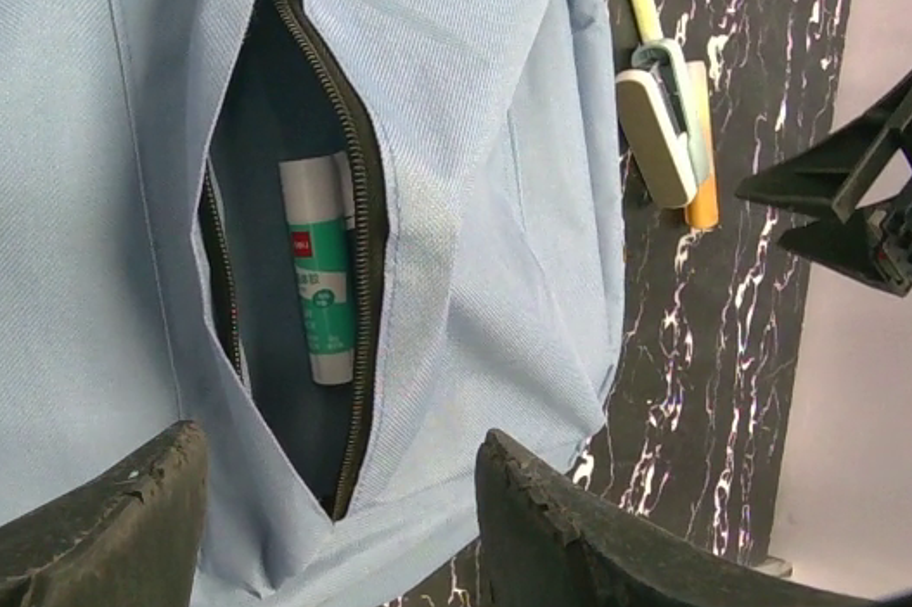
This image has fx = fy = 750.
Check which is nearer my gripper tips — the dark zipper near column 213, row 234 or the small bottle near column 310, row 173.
The dark zipper.
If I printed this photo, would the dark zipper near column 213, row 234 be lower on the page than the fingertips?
No.
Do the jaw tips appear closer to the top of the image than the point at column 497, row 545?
Yes.
